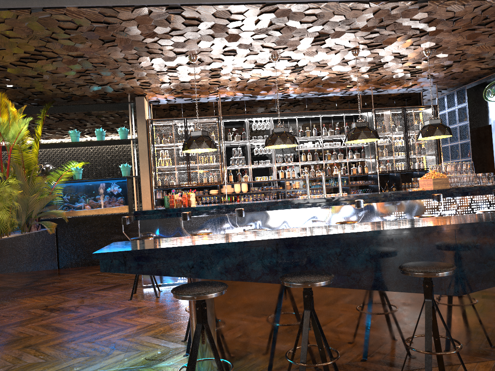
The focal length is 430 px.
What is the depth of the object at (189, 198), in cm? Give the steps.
Opposite edges: (190, 190), (190, 206)
Actual size: about 27.0 cm
Size in the image = 206 - 190 = 16 px
Depth = focal length * actual size / size in the image = 430 * 27.0 / 16 = 725.6 cm
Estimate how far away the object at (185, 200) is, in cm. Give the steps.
Opposite edges: (184, 192), (185, 207)
Actual size: about 24.5 cm
Size in the image = sqrt((185 - 184)^2 + (207 - 192)^2) = 15 px
Depth = focal length * actual size / size in the image = 430 * 24.5 / 15 = 702.3 cm
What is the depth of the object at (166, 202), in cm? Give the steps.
Opposite edges: (166, 194), (167, 208)
Actual size: about 21.6 cm
Size in the image = sqrt((167 - 166)^2 + (208 - 194)^2) = 14 px
Depth = focal length * actual size / size in the image = 430 * 21.6 / 14 = 663.4 cm
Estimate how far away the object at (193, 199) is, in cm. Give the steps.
Opposite edges: (192, 191), (193, 206)
Actual size: about 24.1 cm
Size in the image = sqrt((193 - 192)^2 + (206 - 191)^2) = 15 px
Depth = focal length * actual size / size in the image = 430 * 24.1 / 15 = 690.9 cm
